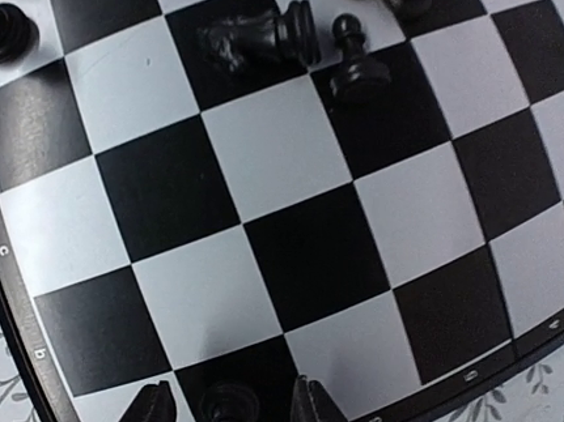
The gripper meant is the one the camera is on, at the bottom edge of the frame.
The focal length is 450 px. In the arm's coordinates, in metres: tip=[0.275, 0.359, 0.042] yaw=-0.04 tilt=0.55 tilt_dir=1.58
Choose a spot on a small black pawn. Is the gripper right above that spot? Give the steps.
Small black pawn: pixel (229, 416)
Where the gripper would land: (232, 378)
Gap right in the image ≈ -0.001 m
Gap up in the image ≈ -0.010 m
Image right, in the arm's axes = (cos(yaw), sin(yaw)) = (cos(-0.04), sin(-0.04)) = (0.999, -0.040)
Image up, in the arm's axes = (-sin(yaw), cos(yaw)) = (0.040, 0.999)
Move = gap right * image right + gap up * image up = -0.001 * (0.999, -0.040) + (-0.010) * (0.040, 0.999) = (-0.001, -0.010) m
Goal = tip + move = (0.275, 0.359) + (-0.001, -0.010) = (0.274, 0.349) m
Distance to move = sqrt((-0.001)^2 + (-0.010)^2) = 0.010 m
Lined up (within 0.02 m)? 0.010 < 0.02, so yes
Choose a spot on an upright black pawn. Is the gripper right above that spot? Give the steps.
Upright black pawn: pixel (359, 71)
Where the gripper would land: (232, 378)
Gap right in the image ≈ 0.033 m
Gap up in the image ≈ 0.076 m
Image right, in the arm's axes = (cos(yaw), sin(yaw)) = (cos(-0.04), sin(-0.04)) = (0.999, -0.040)
Image up, in the arm's axes = (-sin(yaw), cos(yaw)) = (0.040, 0.999)
Move = gap right * image right + gap up * image up = 0.033 * (0.999, -0.040) + 0.076 * (0.040, 0.999) = (0.036, 0.075) m
Goal = tip + move = (0.275, 0.359) + (0.036, 0.075) = (0.311, 0.434) m
Distance to move = sqrt(0.036^2 + 0.075^2) = 0.083 m
Lined up (within 0.02 m)? 0.083 >= 0.02, so no
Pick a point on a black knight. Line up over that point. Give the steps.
Black knight: pixel (257, 35)
Where the gripper would land: (232, 378)
Gap right in the image ≈ 0.009 m
Gap up in the image ≈ 0.088 m
Image right, in the arm's axes = (cos(yaw), sin(yaw)) = (cos(-0.04), sin(-0.04)) = (0.999, -0.040)
Image up, in the arm's axes = (-sin(yaw), cos(yaw)) = (0.040, 0.999)
Move = gap right * image right + gap up * image up = 0.009 * (0.999, -0.040) + 0.088 * (0.040, 0.999) = (0.013, 0.088) m
Goal = tip + move = (0.275, 0.359) + (0.013, 0.088) = (0.288, 0.447) m
Distance to move = sqrt(0.013^2 + 0.088^2) = 0.089 m
Lined up to begin with (within 0.02 m)? 0.089 >= 0.02, so no
